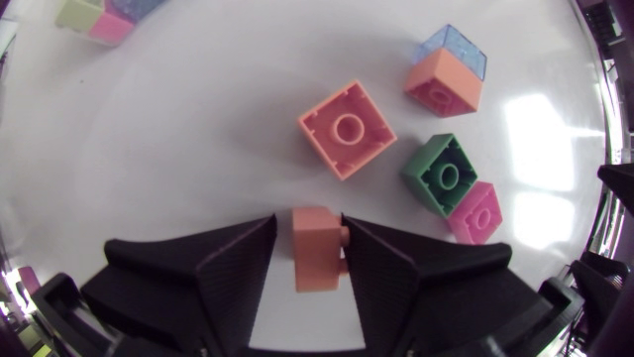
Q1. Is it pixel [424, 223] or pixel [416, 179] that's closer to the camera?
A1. Closer: pixel [416, 179]

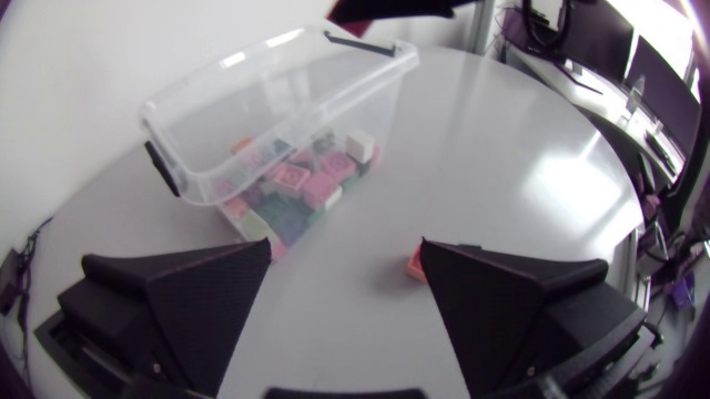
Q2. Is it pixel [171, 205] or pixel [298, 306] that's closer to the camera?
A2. Closer: pixel [298, 306]

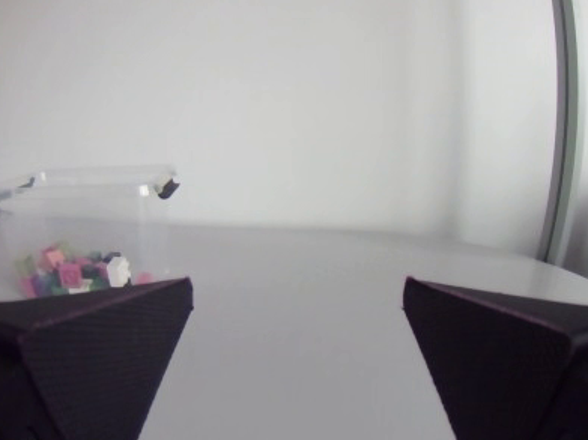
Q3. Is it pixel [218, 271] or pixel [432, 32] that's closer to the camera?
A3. Closer: pixel [218, 271]

